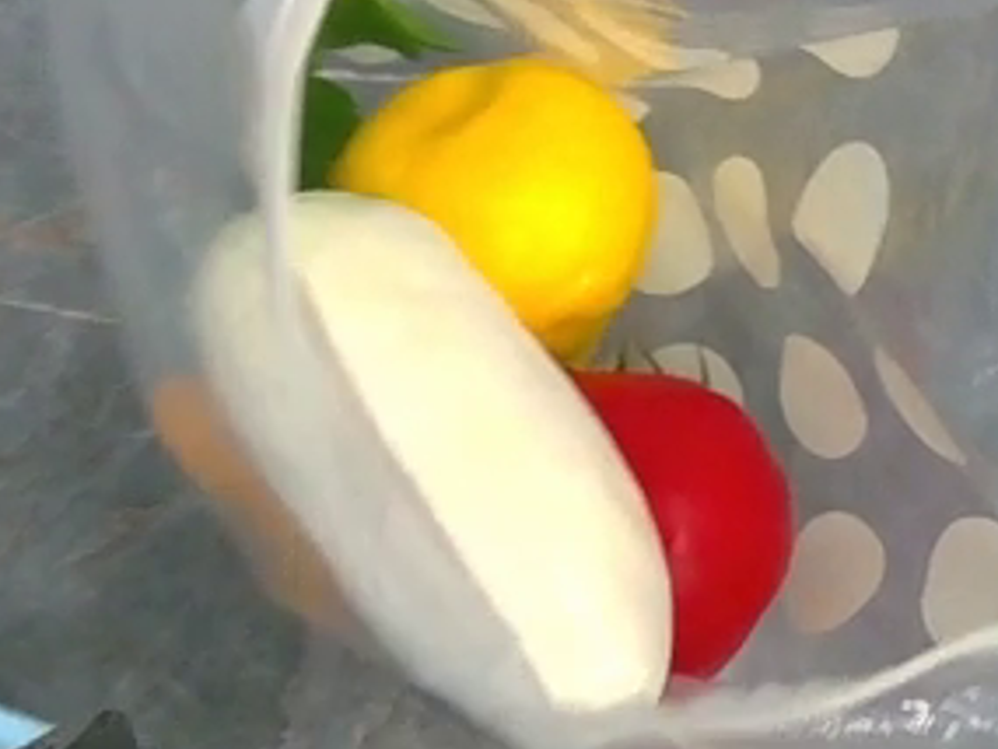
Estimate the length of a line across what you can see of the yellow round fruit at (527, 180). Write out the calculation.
True span ≈ 6.4 cm
Endpoints: (407, 88), (640, 268)
Span in pixels = √((640 - 407)² + (268 - 88)²) = 294 px
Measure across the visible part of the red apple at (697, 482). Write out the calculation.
True span ≈ 5.8 cm
Endpoints: (663, 377), (748, 636)
Span in pixels = √((748 - 663)² + (636 - 377)²) = 273 px
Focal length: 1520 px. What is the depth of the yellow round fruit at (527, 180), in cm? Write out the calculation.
Distance = focal length · true span / span in pixels = 1520 · 6.4 / 294 = 33.1 cm
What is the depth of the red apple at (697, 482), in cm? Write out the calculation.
Distance = focal length · true span / span in pixels = 1520 · 5.8 / 273 = 32.3 cm
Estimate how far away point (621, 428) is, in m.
0.301
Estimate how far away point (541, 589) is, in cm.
26.1
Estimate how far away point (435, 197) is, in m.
0.319
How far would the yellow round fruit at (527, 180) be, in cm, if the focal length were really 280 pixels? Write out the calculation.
Distance = focal length · true span / span in pixels = 280 · 6.4 / 294 = 6.1 cm
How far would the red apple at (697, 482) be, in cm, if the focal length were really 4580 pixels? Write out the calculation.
Distance = focal length · true span / span in pixels = 4580 · 5.8 / 273 = 97.3 cm
